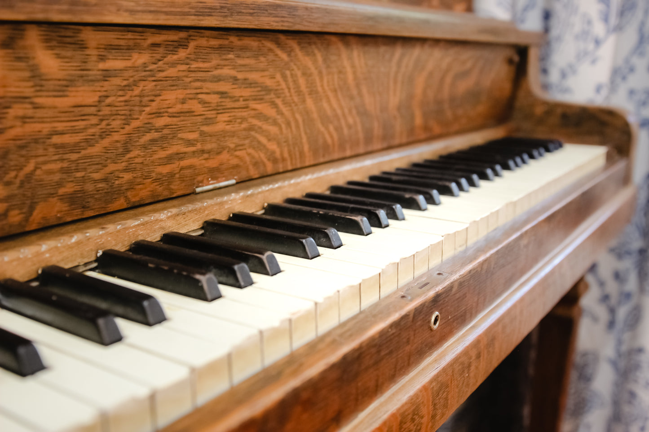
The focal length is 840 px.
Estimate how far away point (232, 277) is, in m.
0.556
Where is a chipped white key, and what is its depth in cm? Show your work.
Position in the image: (206, 329)
Edge pixels: (87, 272), (262, 363)
Size in the image = √((262 − 87)² + (363 − 272)²) = 197 px
Physical size ≈ 11.5 cm
Depth = focal length × physical size / size in the image = 840 × 11.5 / 197 = 49.0 cm
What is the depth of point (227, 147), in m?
0.740
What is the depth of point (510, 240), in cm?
74.9
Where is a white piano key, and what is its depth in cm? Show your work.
Position in the image: (224, 312)
Edge pixels: (86, 272), (289, 338)
Size in the image = √((289 − 86)² + (338 − 272)²) = 213 px
Physical size ≈ 12.8 cm
Depth = focal length × physical size / size in the image = 840 × 12.8 / 213 = 50.5 cm
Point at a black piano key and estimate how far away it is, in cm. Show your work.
Position in the image: (103, 295)
Edge pixels: (39, 273), (165, 318)
Size in the image = √((165 − 39)² + (318 − 273)²) = 134 px
Physical size ≈ 8.2 cm
Depth = focal length × physical size / size in the image = 840 × 8.2 / 134 = 51.4 cm
